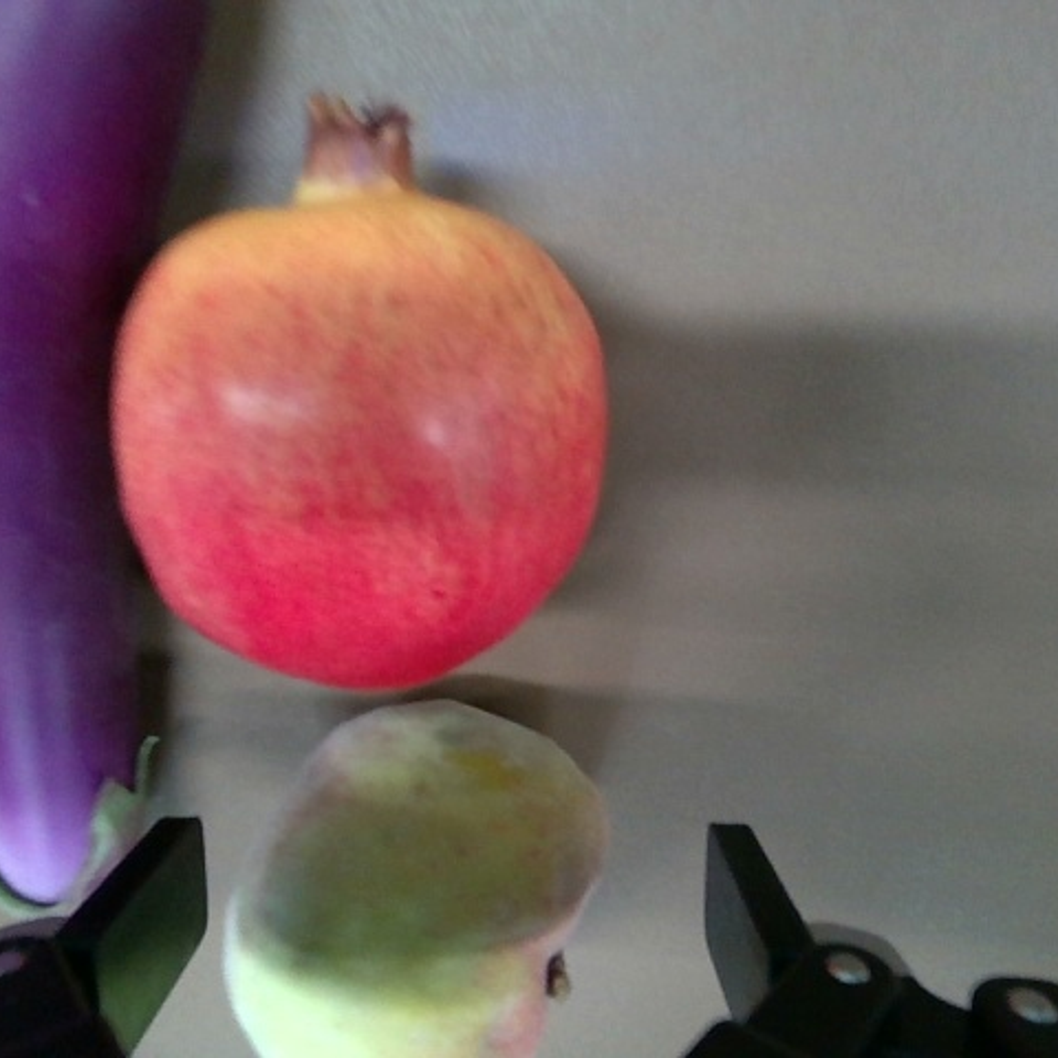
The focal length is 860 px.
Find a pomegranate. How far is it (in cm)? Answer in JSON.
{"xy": [360, 395], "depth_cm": 10.2}
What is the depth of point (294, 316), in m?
0.102
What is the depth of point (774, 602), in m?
0.185
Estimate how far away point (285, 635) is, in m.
0.115
